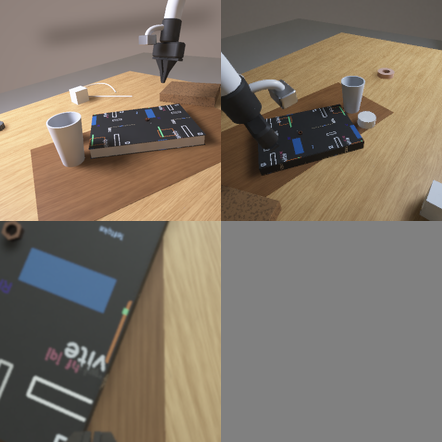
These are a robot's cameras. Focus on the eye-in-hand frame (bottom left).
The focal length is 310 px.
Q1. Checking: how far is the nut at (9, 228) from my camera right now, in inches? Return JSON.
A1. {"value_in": 6.7}

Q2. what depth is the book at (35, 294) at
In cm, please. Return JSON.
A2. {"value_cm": 17.0}

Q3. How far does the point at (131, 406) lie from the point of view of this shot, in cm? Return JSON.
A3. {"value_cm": 18.8}

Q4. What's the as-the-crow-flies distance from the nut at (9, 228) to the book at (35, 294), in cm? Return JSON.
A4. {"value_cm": 4.0}

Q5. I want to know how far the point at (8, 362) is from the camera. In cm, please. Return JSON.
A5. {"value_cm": 17.2}

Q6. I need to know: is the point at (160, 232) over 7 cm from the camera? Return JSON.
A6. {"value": true}

